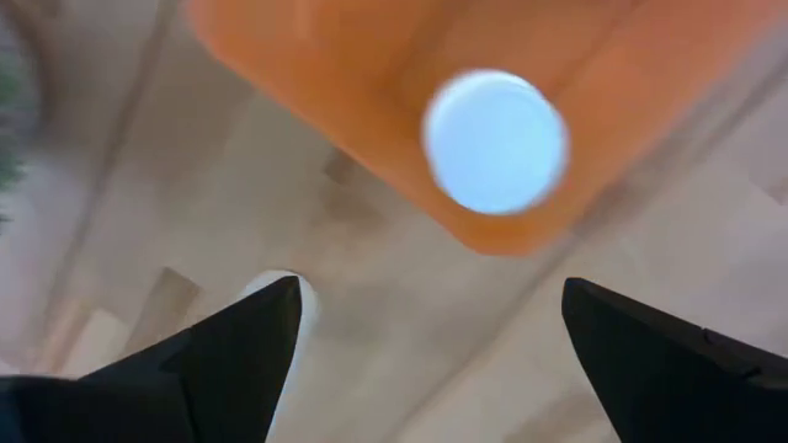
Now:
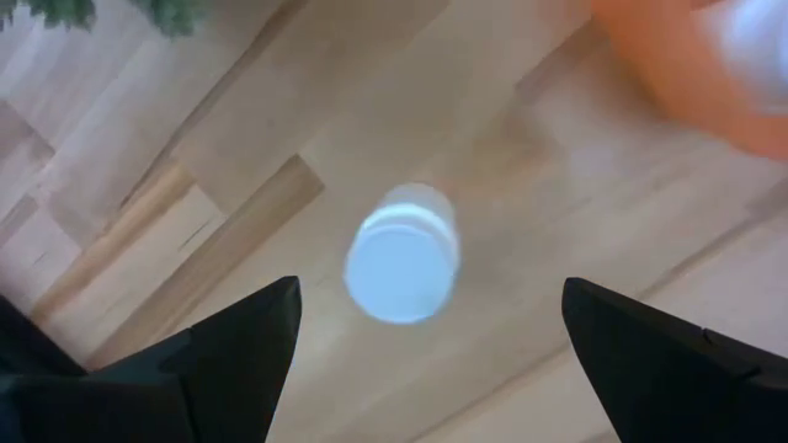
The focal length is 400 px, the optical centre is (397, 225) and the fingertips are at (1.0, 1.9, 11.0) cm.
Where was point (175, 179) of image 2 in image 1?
[77, 307]
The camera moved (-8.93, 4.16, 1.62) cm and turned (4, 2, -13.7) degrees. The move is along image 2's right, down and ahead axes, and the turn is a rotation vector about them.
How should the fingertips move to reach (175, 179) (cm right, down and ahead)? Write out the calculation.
In image 1: (77, 307)
Lens distortion: small
With the camera's turn undone = (77, 307) rotated by (-4, -2, 13.7) degrees = (36, 256)
Parallax in x = 36 − 175 = -139 px
Pixels from centre = 36 − 397 = -361 px
Depth = (focal length × move right − pixels from centre × move ahead) / parallax = (400 × (-8.93) − (-361) × 1.62) / (-139) = (-3572 − (-584.82)) / (-139) = -2987.18 / (-139) = 21.5 cm
Right of the camera = (x − centre x) × depth / focal length = (175 − 397) × 21.5 / 400 = -11.9 cm
Down from the camera = (y − centre y) × depth / focal length = (179 − 225) × 21.5 / 400 = -2.5 cm
Offset = (right, down, depth) − fingertips = (-11.9, -2.5, 21.5) − (1.0, 1.9, 11.0) = (-12.9, -4.4, 10.5) cm
Between the fingers? no
